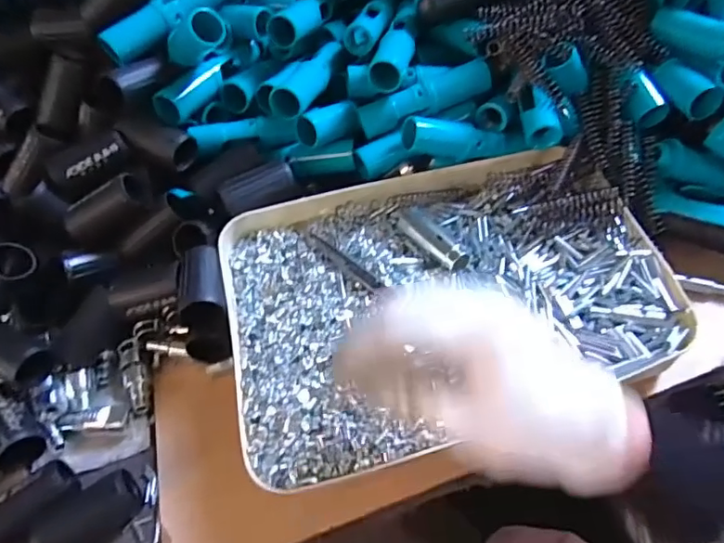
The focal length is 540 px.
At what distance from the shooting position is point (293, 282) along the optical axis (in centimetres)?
43.3

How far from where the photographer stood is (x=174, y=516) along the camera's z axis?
39.4cm

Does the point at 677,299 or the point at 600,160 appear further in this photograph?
the point at 600,160

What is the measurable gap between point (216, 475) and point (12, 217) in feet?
0.866

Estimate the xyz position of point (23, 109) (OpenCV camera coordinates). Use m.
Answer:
(-0.297, -0.144, 0.483)

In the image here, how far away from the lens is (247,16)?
50.7cm

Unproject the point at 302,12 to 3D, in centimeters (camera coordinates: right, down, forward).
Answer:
(-5.6, -24.4, 49.4)

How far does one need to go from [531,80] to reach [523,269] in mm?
158

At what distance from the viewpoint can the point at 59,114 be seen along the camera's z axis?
0.468 metres

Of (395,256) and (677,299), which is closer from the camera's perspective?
(677,299)

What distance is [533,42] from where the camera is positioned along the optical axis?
42.6cm

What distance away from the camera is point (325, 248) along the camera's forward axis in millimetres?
446

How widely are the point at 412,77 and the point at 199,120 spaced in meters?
0.199

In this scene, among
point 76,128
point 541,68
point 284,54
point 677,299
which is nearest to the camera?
point 677,299

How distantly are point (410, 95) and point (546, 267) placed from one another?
0.187 metres

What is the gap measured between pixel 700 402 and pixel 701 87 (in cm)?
32.8

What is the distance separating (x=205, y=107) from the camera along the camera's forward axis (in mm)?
488

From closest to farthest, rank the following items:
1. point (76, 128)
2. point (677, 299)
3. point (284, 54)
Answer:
1. point (677, 299)
2. point (76, 128)
3. point (284, 54)

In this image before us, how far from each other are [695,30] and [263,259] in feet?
1.361

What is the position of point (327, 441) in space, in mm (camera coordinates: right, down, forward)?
(-21, 108, 355)

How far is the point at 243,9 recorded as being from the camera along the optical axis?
19.92 inches

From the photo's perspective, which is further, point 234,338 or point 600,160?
point 600,160

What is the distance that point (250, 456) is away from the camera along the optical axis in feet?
1.170
